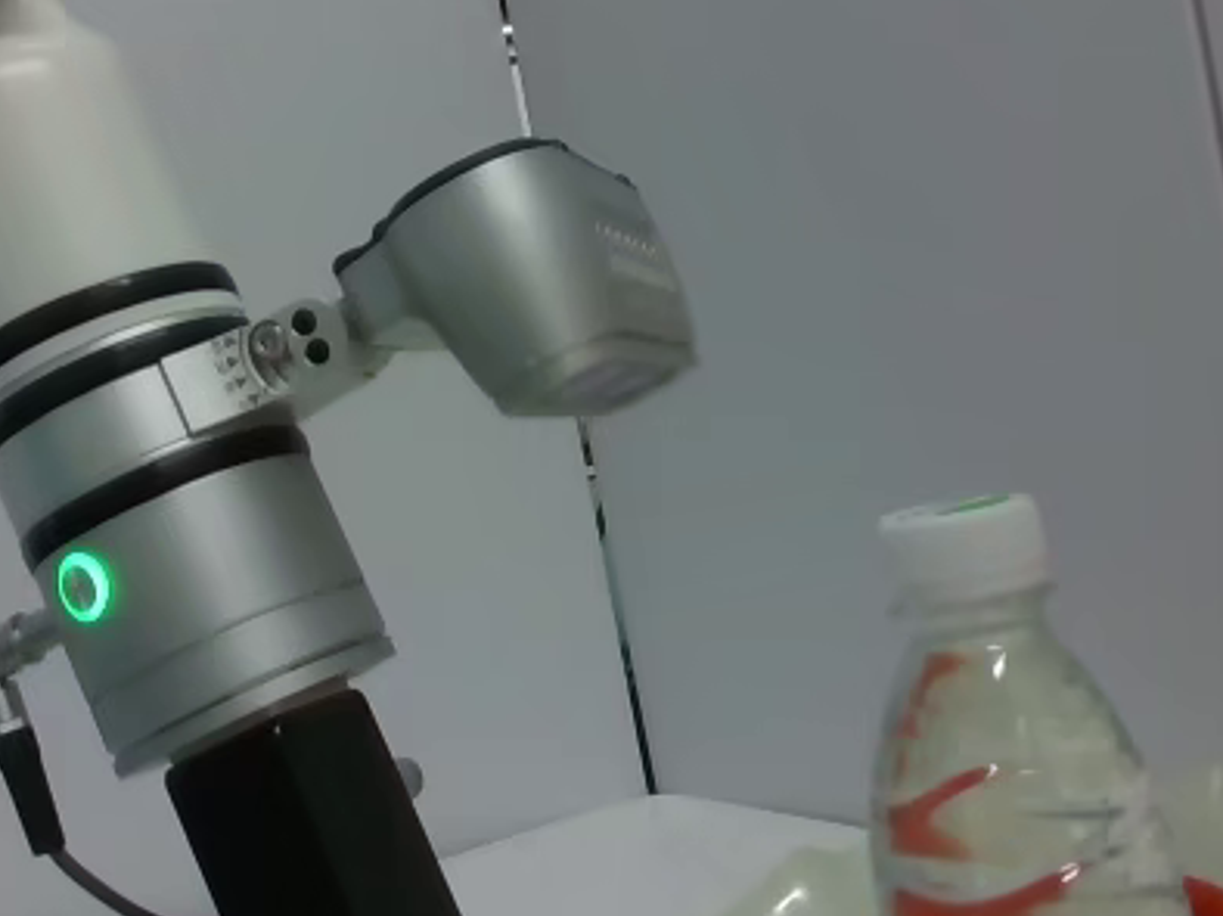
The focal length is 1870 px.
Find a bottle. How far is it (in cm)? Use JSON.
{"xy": [1022, 886], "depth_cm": 35.6}
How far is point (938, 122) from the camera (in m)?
0.711
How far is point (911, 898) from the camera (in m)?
0.371
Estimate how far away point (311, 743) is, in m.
0.376
